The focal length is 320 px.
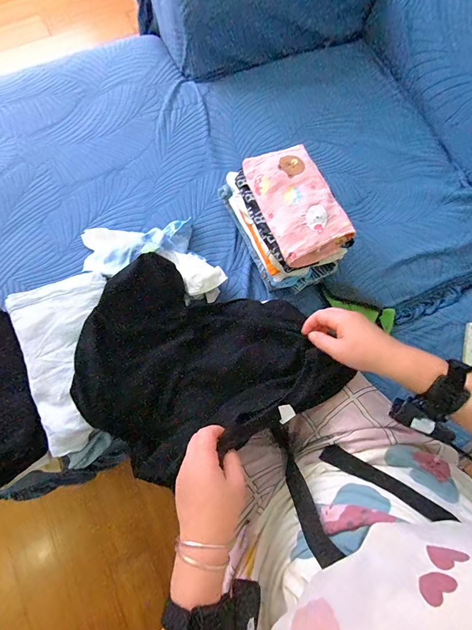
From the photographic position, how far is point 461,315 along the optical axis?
76.0cm

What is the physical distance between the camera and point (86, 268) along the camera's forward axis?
26.14 inches

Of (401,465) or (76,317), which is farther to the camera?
(76,317)

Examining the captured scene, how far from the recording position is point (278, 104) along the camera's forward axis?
34.86 inches

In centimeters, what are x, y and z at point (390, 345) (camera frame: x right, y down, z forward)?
(19.9, 4.0, 41.8)

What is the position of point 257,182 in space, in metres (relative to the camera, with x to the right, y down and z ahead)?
(0.041, -0.253, 0.616)

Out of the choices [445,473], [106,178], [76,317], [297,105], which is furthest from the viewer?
[297,105]

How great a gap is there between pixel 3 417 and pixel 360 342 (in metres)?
0.629

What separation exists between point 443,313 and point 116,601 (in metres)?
1.266

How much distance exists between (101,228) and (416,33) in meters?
0.988

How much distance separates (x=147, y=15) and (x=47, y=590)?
1798mm

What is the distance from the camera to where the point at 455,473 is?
17.73 inches

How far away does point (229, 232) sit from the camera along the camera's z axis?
2.497ft

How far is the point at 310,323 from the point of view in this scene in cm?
47.2

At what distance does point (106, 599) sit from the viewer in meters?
1.014

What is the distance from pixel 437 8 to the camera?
824 millimetres

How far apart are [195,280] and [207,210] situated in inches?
8.66

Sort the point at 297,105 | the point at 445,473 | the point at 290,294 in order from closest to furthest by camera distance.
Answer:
the point at 445,473, the point at 290,294, the point at 297,105

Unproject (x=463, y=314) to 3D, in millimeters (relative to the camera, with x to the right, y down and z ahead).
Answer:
(537, -2, 762)

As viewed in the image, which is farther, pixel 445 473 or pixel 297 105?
pixel 297 105

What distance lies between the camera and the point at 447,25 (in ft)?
2.700

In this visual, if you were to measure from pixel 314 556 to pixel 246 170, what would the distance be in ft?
2.039

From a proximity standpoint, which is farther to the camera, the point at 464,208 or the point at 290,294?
the point at 464,208
